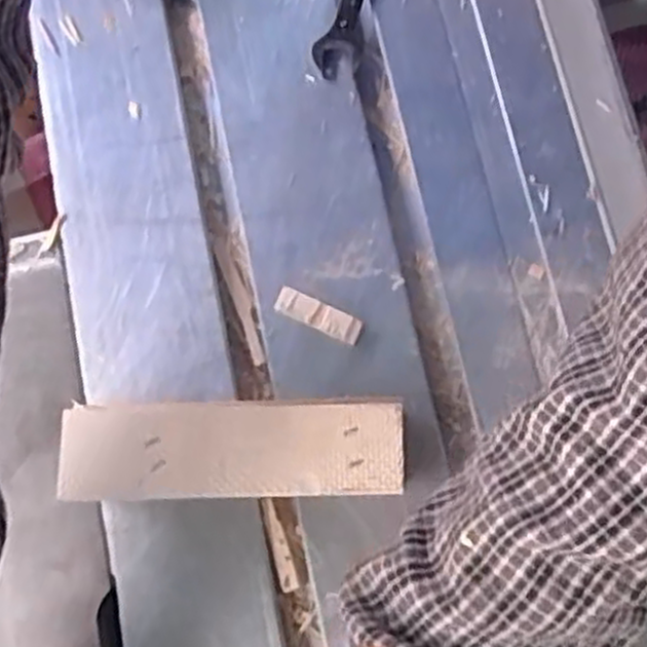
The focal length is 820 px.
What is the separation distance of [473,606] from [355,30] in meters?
0.360

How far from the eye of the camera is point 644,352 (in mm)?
269

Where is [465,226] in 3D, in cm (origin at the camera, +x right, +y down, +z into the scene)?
(8.6, -5.8, 48.5)

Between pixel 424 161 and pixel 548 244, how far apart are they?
9.3 centimetres

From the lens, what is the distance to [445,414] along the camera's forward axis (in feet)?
1.552

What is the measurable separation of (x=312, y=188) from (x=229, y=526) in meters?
0.202

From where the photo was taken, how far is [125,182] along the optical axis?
1.671 feet

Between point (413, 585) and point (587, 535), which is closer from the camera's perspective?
point (587, 535)

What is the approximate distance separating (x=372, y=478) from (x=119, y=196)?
230 mm

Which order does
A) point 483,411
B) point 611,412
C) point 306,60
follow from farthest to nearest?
point 306,60
point 483,411
point 611,412

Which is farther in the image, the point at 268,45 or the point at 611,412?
the point at 268,45

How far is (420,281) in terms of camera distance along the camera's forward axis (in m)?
0.484

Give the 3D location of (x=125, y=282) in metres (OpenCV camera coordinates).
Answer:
(-0.116, -0.025, 0.500)

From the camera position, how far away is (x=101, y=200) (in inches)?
19.95

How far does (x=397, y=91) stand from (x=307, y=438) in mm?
226

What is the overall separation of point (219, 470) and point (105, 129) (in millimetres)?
225

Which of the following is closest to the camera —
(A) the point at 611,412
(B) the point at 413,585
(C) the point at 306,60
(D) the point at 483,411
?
(A) the point at 611,412

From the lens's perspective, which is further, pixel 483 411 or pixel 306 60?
pixel 306 60

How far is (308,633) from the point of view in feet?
1.506

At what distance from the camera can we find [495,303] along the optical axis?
469mm

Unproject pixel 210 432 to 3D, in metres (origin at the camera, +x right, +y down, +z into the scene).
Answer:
(-0.059, 0.058, 0.448)

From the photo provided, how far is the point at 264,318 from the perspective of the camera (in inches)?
19.08

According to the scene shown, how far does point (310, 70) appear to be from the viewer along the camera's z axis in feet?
1.660
